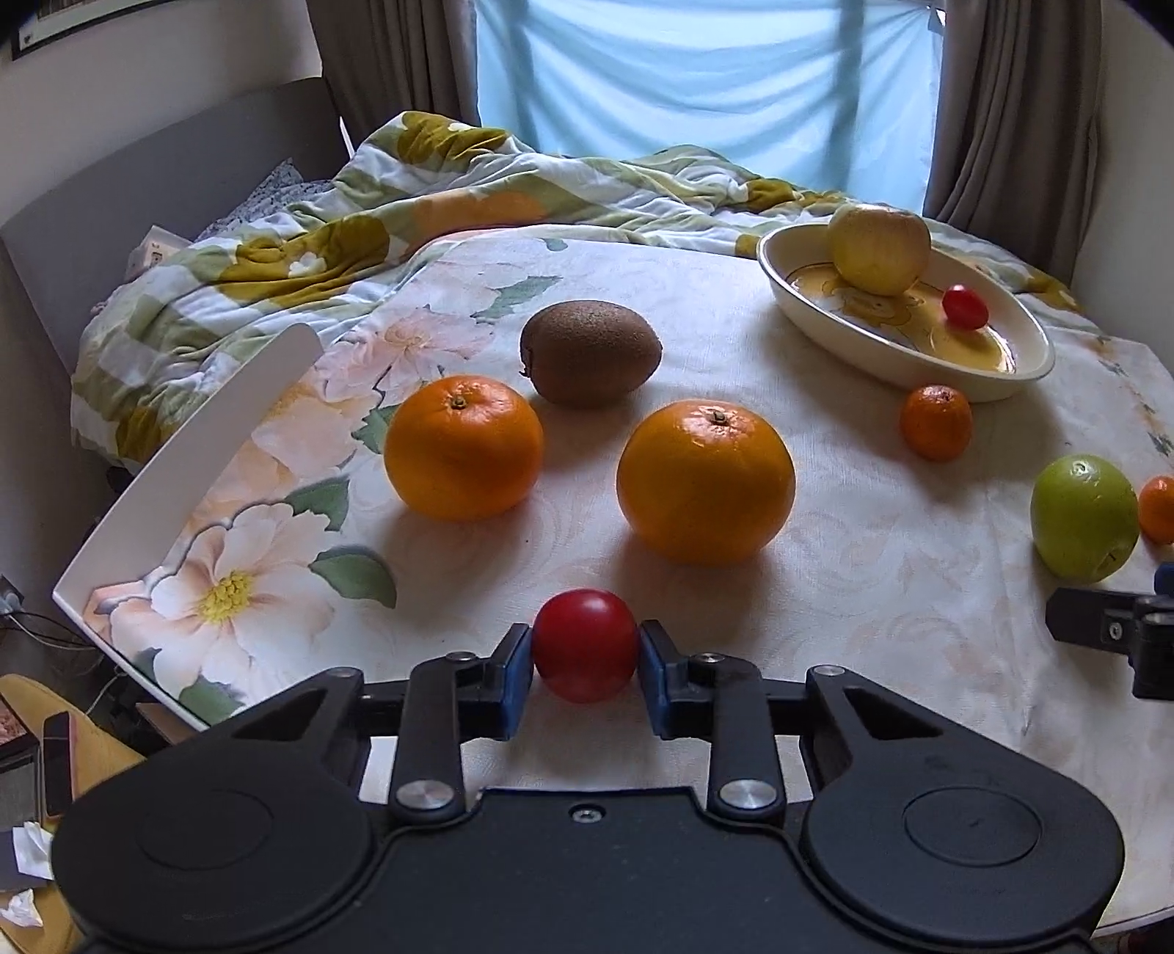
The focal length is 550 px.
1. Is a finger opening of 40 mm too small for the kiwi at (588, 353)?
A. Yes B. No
A
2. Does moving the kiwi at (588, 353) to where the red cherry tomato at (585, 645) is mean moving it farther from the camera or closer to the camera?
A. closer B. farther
A
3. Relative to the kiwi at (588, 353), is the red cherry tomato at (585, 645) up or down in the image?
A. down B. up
A
